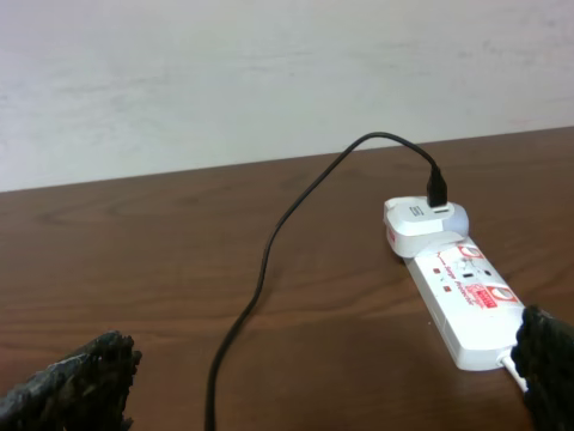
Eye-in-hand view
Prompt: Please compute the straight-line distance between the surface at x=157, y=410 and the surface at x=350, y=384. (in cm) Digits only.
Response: 13.4

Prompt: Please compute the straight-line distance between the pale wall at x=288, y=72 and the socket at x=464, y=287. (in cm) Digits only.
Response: 39.2

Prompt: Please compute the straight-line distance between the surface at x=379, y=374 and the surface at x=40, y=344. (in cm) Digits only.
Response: 28.2

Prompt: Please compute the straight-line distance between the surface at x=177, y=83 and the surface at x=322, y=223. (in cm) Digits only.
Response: 29.6

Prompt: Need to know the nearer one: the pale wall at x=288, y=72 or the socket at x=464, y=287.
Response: socket

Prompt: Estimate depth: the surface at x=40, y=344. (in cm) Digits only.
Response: 33.9

